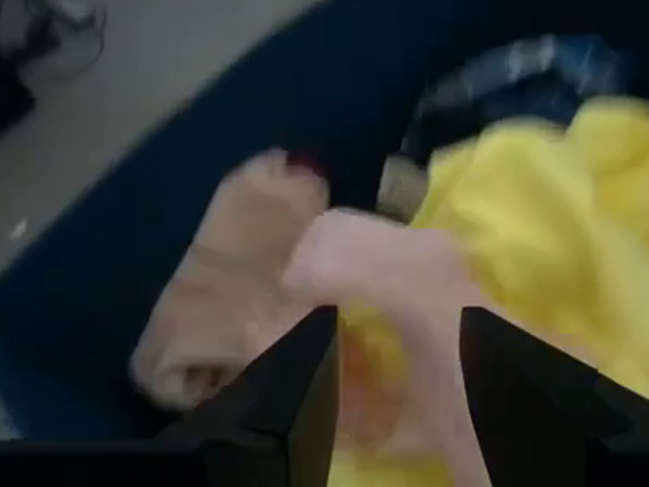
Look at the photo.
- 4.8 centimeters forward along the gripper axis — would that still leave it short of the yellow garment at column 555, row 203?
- Yes
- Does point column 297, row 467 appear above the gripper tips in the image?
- No
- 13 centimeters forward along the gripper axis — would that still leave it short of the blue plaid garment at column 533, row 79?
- Yes
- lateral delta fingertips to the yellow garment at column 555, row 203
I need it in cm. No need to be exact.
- Right 7 centimeters
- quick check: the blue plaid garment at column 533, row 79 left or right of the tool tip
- Right
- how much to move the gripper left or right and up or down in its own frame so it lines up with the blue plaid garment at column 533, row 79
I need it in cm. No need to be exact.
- Right 9 centimeters / up 4 centimeters
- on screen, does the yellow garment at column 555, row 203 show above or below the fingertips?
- Above
